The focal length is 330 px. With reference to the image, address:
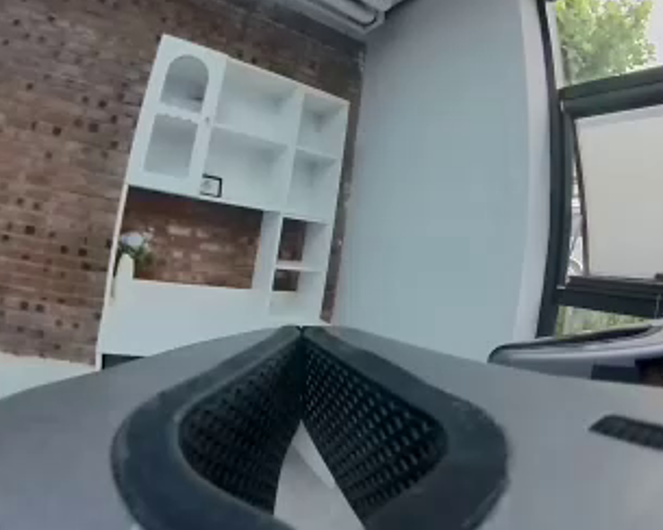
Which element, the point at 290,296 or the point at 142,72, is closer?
the point at 142,72

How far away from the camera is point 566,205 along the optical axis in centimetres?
124.7

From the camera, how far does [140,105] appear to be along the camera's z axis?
1248 mm

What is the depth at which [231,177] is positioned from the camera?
1522 mm

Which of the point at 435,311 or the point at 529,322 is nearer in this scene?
the point at 529,322

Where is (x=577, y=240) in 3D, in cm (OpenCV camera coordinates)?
(109.2, -5.0, 132.5)

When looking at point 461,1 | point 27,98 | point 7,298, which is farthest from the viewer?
point 461,1

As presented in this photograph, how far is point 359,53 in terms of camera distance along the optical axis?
188.5 cm

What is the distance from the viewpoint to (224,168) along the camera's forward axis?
4.899 feet

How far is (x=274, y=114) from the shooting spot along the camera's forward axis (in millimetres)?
1577

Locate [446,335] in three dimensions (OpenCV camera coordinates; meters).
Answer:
(0.502, 0.322, 1.474)

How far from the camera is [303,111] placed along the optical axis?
5.397 feet

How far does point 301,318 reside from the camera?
64.07 inches

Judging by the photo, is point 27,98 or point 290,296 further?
point 290,296

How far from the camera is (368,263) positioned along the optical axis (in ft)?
6.13

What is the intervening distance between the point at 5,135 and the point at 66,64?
431mm

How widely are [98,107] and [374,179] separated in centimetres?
149.4

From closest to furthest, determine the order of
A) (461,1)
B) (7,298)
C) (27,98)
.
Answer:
(27,98) < (7,298) < (461,1)

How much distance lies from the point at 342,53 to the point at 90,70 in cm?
150.4

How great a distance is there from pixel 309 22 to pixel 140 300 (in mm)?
1835

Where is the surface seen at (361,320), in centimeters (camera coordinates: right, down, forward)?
(16.9, 31.1, 189.3)

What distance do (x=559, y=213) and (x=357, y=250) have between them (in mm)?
1063

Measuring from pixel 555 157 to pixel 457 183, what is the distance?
1.458 feet
